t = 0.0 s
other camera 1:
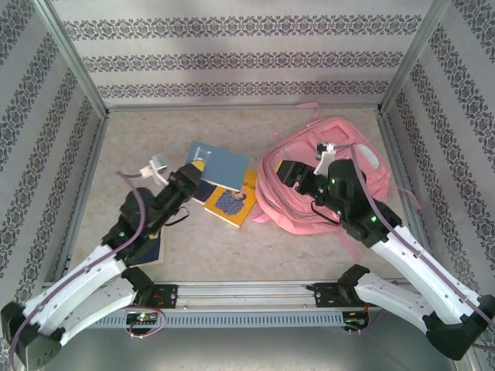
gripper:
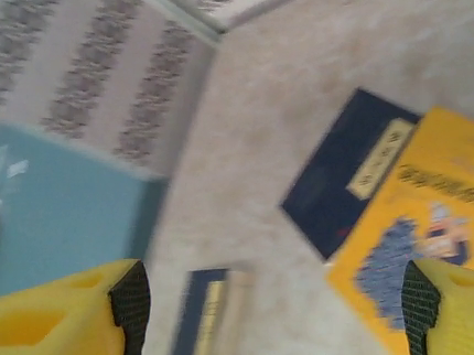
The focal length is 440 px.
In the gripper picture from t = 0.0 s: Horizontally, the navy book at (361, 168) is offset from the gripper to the right.
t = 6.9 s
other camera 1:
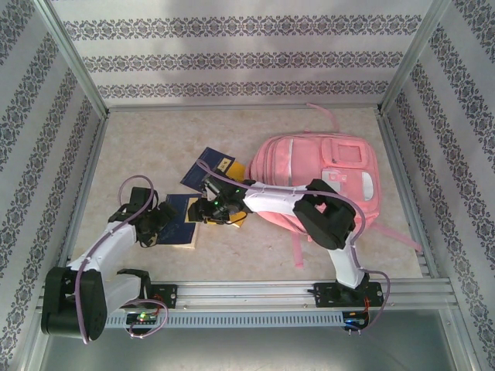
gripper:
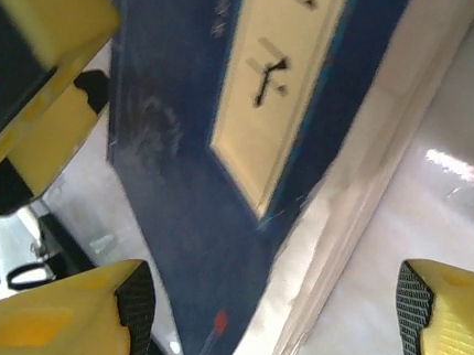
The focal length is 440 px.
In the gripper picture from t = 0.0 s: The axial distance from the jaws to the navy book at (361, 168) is 33.9 cm.
